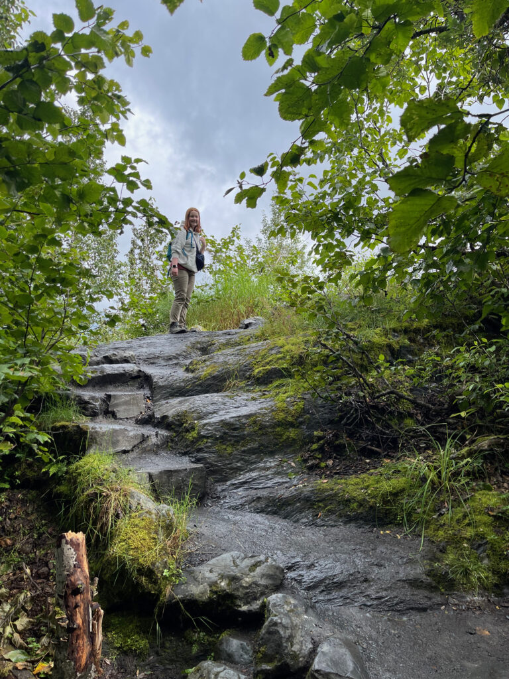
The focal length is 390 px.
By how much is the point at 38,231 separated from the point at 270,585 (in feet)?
8.77

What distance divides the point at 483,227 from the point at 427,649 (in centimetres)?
222

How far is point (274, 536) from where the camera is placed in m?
3.31

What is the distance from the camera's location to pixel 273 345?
583cm

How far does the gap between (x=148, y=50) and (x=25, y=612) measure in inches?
137

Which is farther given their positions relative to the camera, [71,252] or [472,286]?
[71,252]

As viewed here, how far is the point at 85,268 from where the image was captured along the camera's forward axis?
2.57 m

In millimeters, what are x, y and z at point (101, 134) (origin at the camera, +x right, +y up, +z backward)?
(-800, 1066, -2033)

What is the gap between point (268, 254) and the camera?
11664mm

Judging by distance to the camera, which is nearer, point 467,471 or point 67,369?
point 67,369

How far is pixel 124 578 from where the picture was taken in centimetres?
278

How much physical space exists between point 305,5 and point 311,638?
9.26ft

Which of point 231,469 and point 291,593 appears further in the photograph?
point 231,469

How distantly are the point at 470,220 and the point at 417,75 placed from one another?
254cm

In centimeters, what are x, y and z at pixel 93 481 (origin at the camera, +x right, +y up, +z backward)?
(-140, -123, -339)

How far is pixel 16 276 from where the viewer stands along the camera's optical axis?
2311mm

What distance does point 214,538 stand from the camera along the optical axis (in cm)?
332

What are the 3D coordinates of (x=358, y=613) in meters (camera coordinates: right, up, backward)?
(0.65, -1.72, -2.45)

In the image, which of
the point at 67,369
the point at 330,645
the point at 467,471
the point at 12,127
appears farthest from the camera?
the point at 467,471

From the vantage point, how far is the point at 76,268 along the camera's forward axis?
90.0 inches

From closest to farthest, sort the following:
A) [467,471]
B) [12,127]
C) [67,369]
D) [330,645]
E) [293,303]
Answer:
1. [12,127]
2. [330,645]
3. [67,369]
4. [467,471]
5. [293,303]

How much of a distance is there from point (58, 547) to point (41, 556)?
3.45 feet

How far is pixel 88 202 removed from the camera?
1.71 metres
